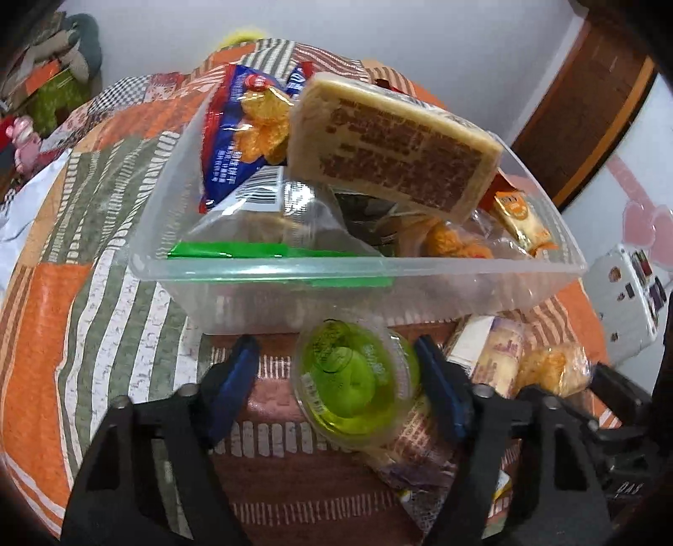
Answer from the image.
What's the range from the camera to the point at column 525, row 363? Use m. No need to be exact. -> About 0.10 m
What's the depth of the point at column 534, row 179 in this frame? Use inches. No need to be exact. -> About 7 in
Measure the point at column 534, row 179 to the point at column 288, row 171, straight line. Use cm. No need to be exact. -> About 21 cm
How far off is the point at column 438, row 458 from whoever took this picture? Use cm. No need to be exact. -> About 7 cm
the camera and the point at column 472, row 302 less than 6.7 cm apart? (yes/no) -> No
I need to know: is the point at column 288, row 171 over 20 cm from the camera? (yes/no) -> No
